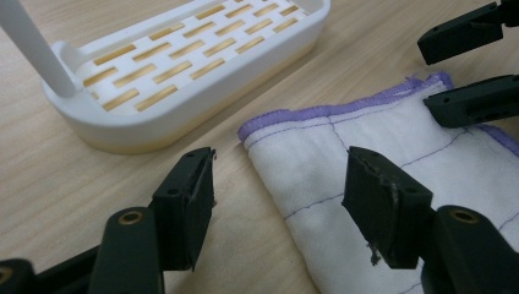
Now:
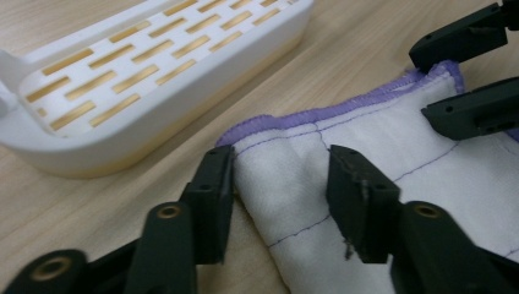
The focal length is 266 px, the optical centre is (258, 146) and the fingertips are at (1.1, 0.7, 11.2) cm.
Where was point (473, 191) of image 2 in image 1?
[461, 183]
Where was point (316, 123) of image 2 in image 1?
[329, 116]
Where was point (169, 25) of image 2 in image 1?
[200, 27]
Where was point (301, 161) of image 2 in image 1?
[315, 146]
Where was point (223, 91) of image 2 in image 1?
[246, 87]
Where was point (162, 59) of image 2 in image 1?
[195, 56]
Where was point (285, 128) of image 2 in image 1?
[302, 119]
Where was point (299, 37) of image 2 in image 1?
[312, 44]
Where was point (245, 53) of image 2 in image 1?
[267, 55]
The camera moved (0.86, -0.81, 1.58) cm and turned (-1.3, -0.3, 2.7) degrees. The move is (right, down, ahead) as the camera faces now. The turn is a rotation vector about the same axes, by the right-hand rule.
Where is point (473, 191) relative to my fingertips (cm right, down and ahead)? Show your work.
In image 1: (461, 183)
Lens distortion: small
Without the rotation = (461, 183) rotated by (1.3, 0.3, -2.7) degrees = (464, 167)
Disparity in y = 167 − 191 = -24 px
Pixels from centre = 167 − 146 = 21 px
Depth = (focal length × move down − pixels from centre × move ahead) ÷ disparity = (266 × (-0.81) − 21 × 1.58) ÷ (-24) = (-215.46 − 33.18) ÷ (-24) = -248.64 ÷ (-24) = 10.4 cm
Right of the camera = (x − centre x) × depth ÷ focal length = (473 − 258) × 10.4 ÷ 266 = 8.4 cm
Down from the camera = (y − centre y) × depth ÷ focal length = (191 − 146) × 10.4 ÷ 266 = 1.8 cm
Offset = (right, down, depth) − fingertips = (8.4, 1.8, 10.4) − (1.1, 0.7, 11.2) = (7.3, 1.1, -0.8) cm
Between the fingers? no
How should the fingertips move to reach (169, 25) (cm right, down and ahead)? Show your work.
In image 1: (200, 27)
Lens distortion: small
Without the rotation = (200, 27) rotated by (1.3, 0.3, -2.7) degrees = (195, 23)
Disparity in x = 195 − 169 = 26 px
Pixels from centre = 195 − 258 = -63 px
Depth = (focal length × move right − pixels from centre × move ahead) ÷ disparity = (266 × 0.86 − (-63) × 1.58) ÷ 26 = (228.76 − (-99.54)) ÷ 26 = 328.3 ÷ 26 = 12.6 cm
Right of the camera = (x − centre x) × depth ÷ focal length = (169 − 258) × 12.6 ÷ 266 = -4.2 cm
Down from the camera = (y − centre y) × depth ÷ focal length = (25 − 146) × 12.6 ÷ 266 = -5.7 cm
Offset = (right, down, depth) − fingertips = (-4.2, -5.7, 12.6) − (1.1, 0.7, 11.2) = (-5.3, -6.4, 1.4) cm
Between the fingers? no
